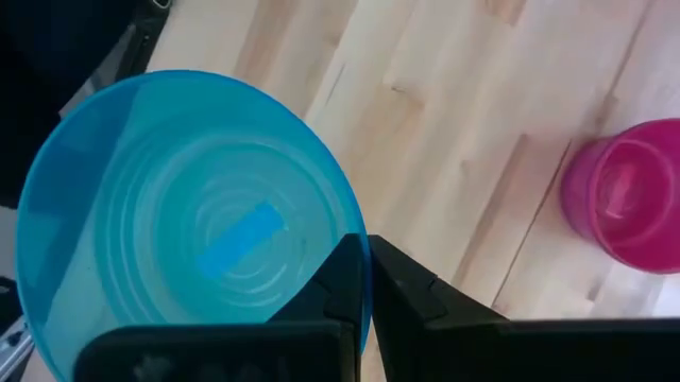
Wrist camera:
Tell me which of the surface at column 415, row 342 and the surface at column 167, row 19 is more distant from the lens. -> I'd go with the surface at column 167, row 19.
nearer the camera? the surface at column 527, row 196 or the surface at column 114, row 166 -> The surface at column 114, row 166, by the look of it.
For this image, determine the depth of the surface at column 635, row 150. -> 28.7cm from the camera.
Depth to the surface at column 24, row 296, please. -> Depth: 11.5cm.
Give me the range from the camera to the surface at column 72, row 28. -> 28.5cm or so.
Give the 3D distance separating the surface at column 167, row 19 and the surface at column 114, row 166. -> They're about 21.9cm apart.
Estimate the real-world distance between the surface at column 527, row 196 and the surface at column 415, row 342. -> My estimate is 28.7cm.
